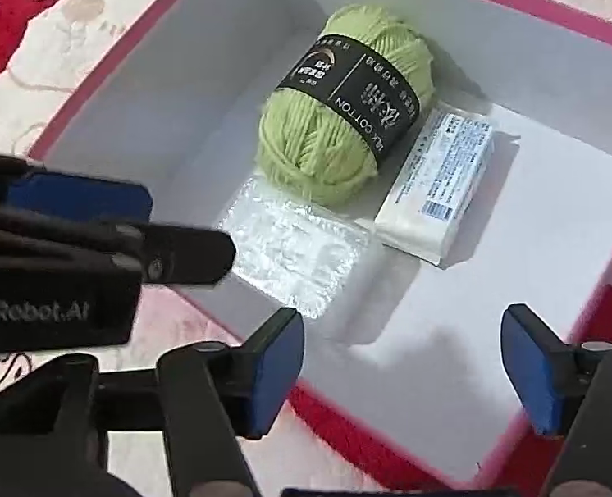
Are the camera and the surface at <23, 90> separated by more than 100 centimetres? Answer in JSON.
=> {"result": false}
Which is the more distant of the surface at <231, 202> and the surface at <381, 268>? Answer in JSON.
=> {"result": "surface at <231, 202>"}
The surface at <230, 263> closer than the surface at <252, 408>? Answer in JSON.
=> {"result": false}
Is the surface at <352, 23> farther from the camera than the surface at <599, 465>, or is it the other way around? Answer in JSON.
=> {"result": "surface at <352, 23>"}
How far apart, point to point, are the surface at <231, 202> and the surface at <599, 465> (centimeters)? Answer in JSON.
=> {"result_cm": 34.8}
